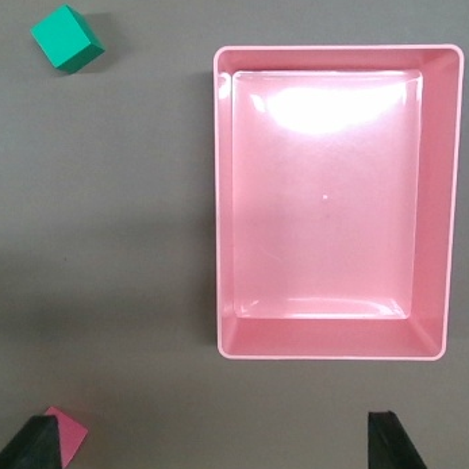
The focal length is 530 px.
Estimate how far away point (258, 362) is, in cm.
67.6
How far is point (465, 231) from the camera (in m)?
0.630
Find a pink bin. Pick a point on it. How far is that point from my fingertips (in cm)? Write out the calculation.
Where the fingertips would meet: at (214, 420), depth ≈ 16.4 cm
Pink bin: at (334, 203), depth ≈ 63.0 cm
Ahead = object depth - fingertip depth = 63.0 - 16.4 = 46.6 cm
Right of the fingertips ≈ 11.3 cm
Down from the fingertips ≈ -9.2 cm
Total distance = √(ahead² + right² + down²) = √(46.6² + 11.3² + (-9.2)²) = 48.8 cm
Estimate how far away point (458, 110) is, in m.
0.509
